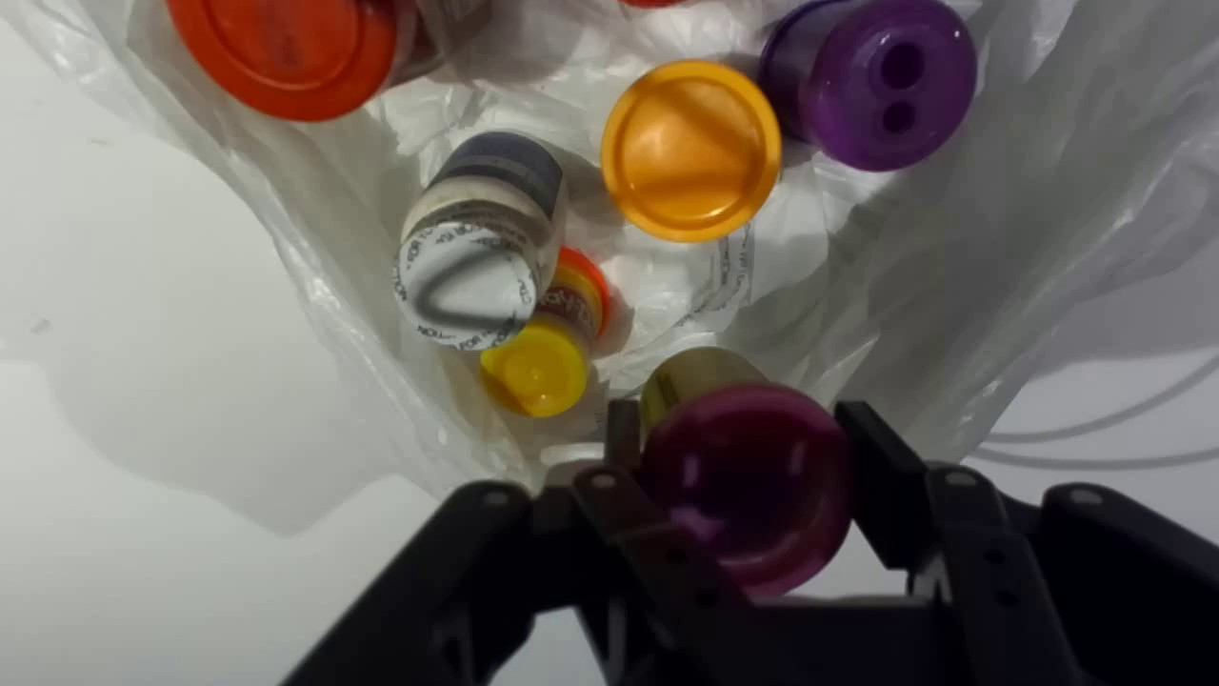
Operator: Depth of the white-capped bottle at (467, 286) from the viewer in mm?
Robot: 188
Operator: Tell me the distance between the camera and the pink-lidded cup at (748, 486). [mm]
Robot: 154
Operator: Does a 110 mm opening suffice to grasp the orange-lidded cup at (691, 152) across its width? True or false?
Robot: True
